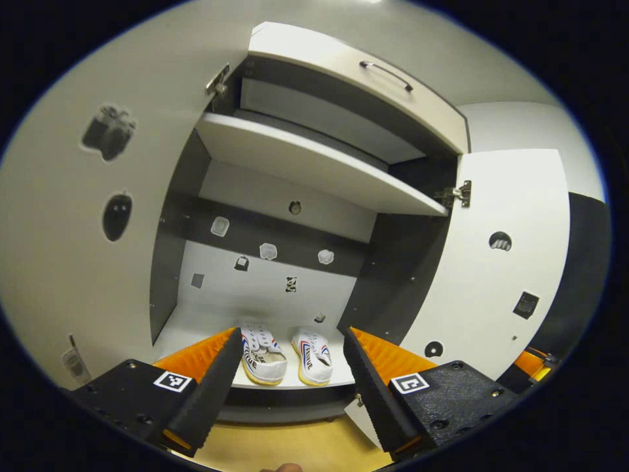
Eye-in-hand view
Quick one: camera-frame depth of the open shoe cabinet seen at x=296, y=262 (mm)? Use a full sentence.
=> In this image, the depth of the open shoe cabinet seen at x=296, y=262 is roughly 529 millimetres.
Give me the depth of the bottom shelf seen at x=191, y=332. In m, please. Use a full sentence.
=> The distance from the camera to the bottom shelf seen at x=191, y=332 is 0.34 metres.
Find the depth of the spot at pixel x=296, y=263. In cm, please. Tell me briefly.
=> The spot at pixel x=296, y=263 sits 53 centimetres from the camera.
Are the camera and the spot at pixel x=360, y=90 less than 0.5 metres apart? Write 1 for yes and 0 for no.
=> 1
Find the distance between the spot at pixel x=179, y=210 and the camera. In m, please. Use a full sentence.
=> From the viewpoint of this photo, the spot at pixel x=179, y=210 is 0.31 metres away.
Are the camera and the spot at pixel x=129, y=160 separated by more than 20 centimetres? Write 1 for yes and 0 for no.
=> 0
